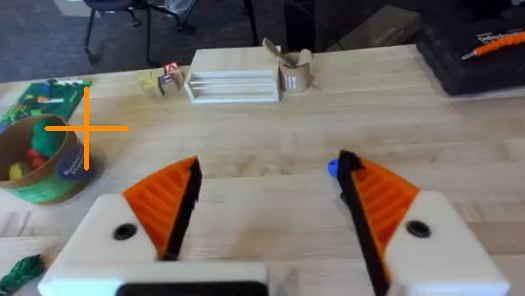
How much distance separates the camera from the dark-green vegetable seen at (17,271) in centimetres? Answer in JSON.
{"answer_cm": 45.2}
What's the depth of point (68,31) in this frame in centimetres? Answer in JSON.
{"answer_cm": 289.7}
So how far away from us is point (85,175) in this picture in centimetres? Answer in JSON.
{"answer_cm": 55.1}
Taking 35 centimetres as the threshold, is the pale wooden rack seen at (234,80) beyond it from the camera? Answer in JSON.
{"answer": true}
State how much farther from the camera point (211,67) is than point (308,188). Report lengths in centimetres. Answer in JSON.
{"answer_cm": 14.1}
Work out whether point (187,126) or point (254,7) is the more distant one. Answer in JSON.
{"answer": "point (254,7)"}
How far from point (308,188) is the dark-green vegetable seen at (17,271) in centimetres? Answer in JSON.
{"answer_cm": 44.6}
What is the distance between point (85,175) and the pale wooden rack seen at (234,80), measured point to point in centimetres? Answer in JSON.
{"answer_cm": 32.6}
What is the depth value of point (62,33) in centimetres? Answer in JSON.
{"answer_cm": 290.0}
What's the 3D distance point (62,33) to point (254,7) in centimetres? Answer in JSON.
{"answer_cm": 182.5}
